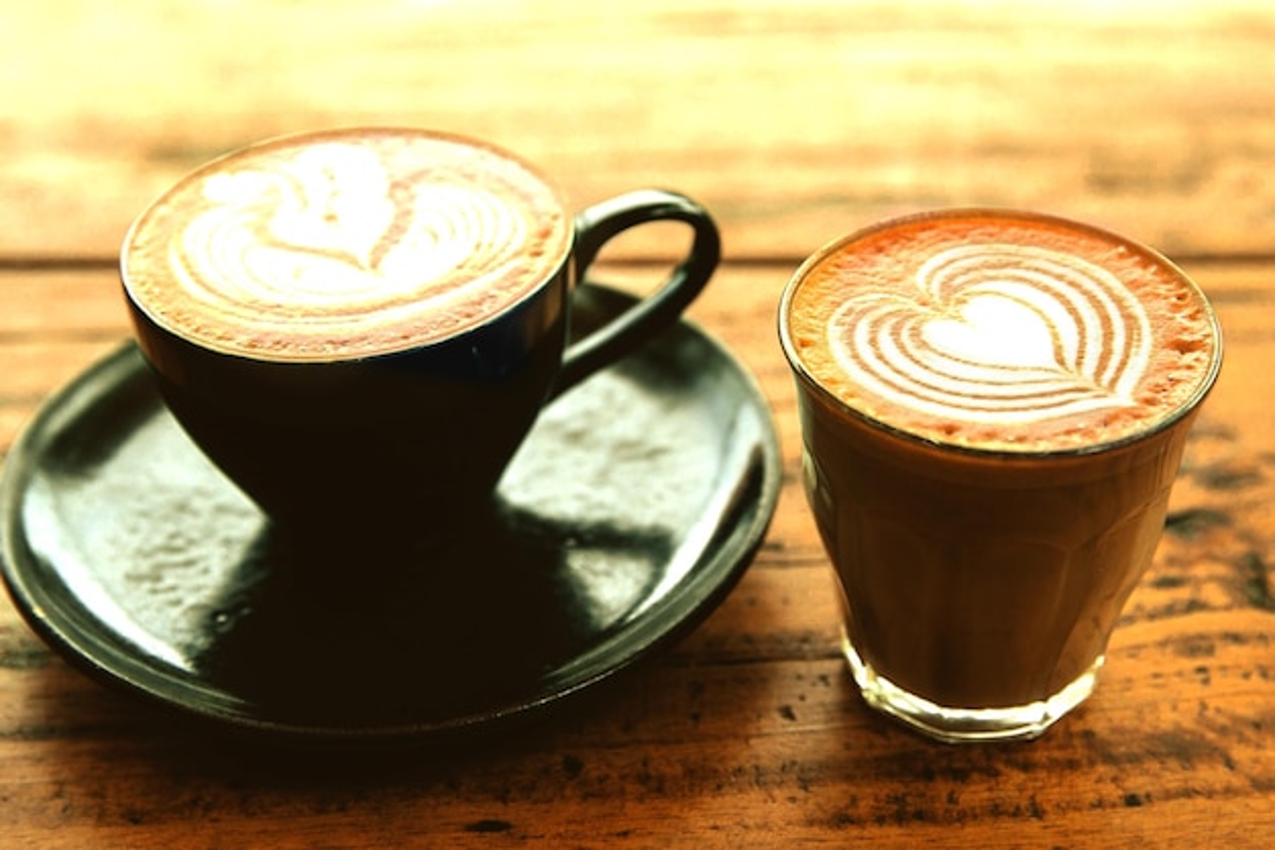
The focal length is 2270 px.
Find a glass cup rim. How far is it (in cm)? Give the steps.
Position in the image: (986, 451)
Endpoints: (779, 312), (1218, 365)
Apparent size = sqrt((1218 - 779)^2 + (365 - 312)^2) = 442 px
Actual size ≈ 8.0 cm
Depth = focal length * actual size / apparent size = 2270 * 8.0 / 442 = 41.1 cm
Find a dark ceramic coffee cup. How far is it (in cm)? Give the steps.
Position in the image: (400, 361)
Endpoints: (143, 349), (709, 276)
Apparent size = sqrt((709 - 143)^2 + (349 - 276)^2) = 571 px
Actual size ≈ 11.9 cm
Depth = focal length * actual size / apparent size = 2270 * 11.9 / 571 = 47.3 cm
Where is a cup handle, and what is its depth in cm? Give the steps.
Position in the image: (650, 304)
Endpoints: (559, 394), (681, 196)
Apparent size = sqrt((681 - 559)^2 + (394 - 196)^2) = 233 px
Actual size ≈ 5.2 cm
Depth = focal length * actual size / apparent size = 2270 * 5.2 / 233 = 50.7 cm
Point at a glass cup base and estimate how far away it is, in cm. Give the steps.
Position in the image: (966, 716)
Endpoints: (862, 696), (1078, 704)
Apparent size = sqrt((1078 - 862)^2 + (704 - 696)^2) = 216 px
Actual size ≈ 4.3 cm
Depth = focal length * actual size / apparent size = 2270 * 4.3 / 216 = 45.2 cm
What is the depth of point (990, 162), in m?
0.65
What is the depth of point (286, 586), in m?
0.48
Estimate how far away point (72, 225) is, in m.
0.62
